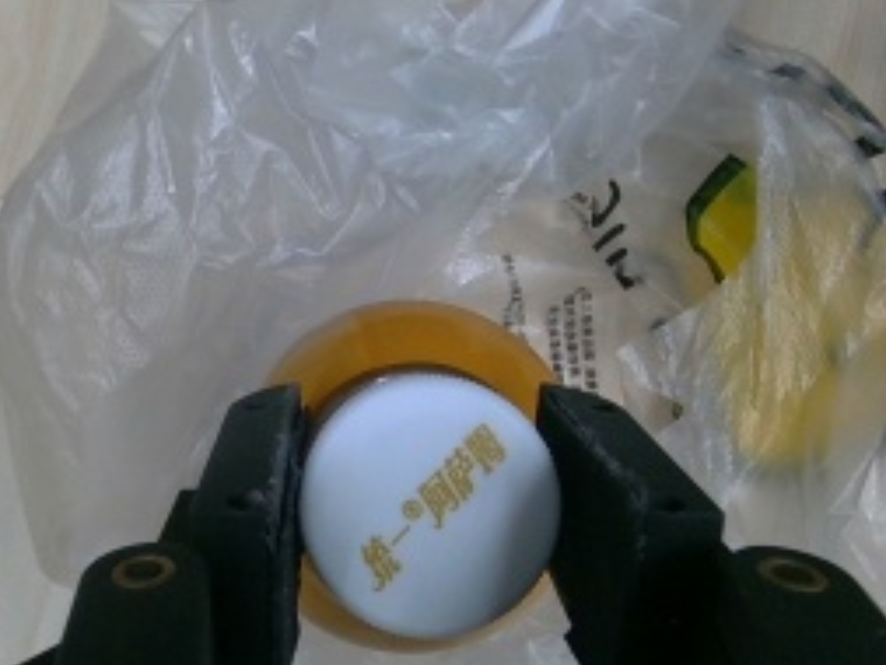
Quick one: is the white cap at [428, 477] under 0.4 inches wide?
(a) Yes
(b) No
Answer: b
